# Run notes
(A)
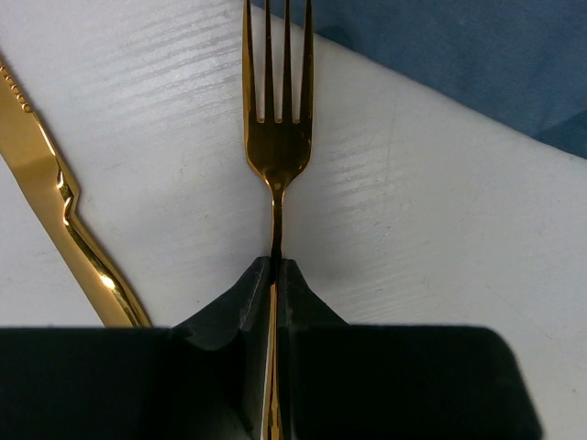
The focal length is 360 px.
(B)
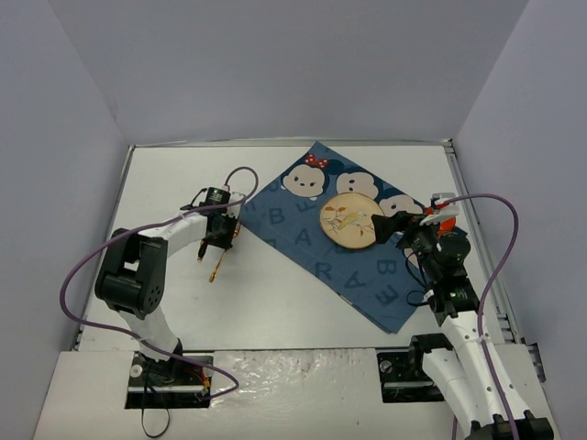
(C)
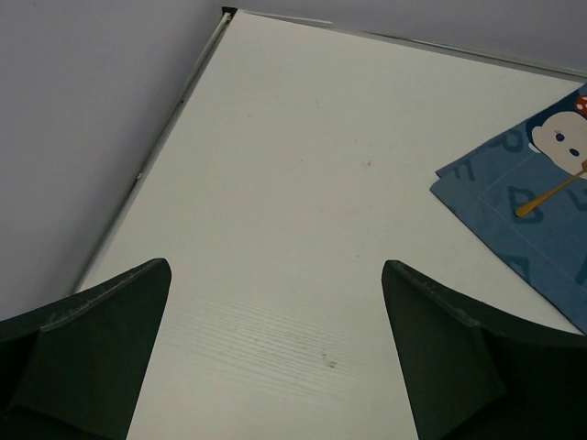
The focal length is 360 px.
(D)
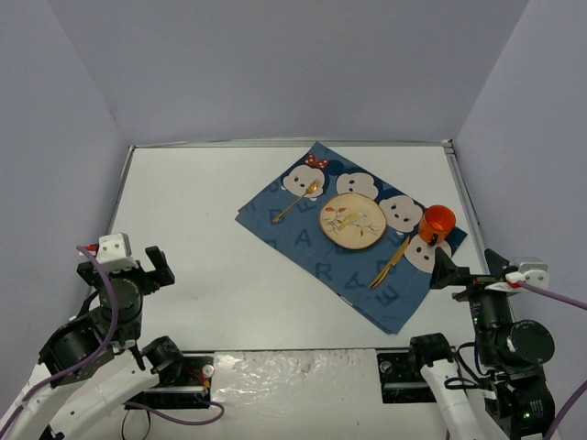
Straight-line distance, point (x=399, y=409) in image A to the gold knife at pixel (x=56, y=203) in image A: 14.7 cm.
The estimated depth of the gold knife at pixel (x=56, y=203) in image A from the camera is 13.6 cm.
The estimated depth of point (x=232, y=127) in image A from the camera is 12.6 cm.
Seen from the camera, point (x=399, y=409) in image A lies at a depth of 2.9 cm.
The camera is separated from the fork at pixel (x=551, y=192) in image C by 49.3 cm.
